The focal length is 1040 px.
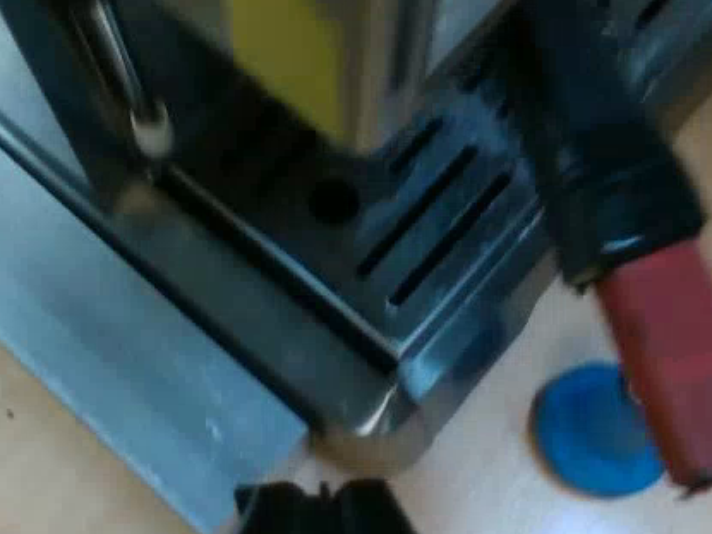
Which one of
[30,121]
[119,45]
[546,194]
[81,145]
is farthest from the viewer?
[30,121]

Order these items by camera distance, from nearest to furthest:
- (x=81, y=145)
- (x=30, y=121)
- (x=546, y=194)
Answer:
(x=546, y=194)
(x=81, y=145)
(x=30, y=121)

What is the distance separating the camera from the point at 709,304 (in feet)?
0.694

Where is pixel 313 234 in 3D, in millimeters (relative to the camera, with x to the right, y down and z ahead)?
(-15, -11, 360)

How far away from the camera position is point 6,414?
0.395m

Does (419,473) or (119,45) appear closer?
(119,45)

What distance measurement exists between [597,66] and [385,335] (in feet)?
0.472

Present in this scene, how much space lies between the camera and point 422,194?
1.200ft

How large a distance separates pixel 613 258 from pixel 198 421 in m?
0.174

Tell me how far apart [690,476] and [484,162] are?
0.184m

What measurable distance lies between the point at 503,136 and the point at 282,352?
0.109 m

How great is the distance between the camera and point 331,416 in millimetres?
350

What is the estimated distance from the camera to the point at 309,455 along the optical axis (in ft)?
1.223

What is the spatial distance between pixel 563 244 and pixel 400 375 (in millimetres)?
129

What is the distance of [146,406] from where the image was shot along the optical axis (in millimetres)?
345

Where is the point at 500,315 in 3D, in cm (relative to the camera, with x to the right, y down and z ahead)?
(4.9, 1.7, 36.0)

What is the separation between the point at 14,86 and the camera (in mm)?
367

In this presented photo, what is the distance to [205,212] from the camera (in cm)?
36.5

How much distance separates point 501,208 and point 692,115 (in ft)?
0.386

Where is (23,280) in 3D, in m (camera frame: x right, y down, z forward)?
(-0.116, 0.005, 0.358)

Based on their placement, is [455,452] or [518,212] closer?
[518,212]

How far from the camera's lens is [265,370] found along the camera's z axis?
0.353 metres

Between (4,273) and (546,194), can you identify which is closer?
(546,194)
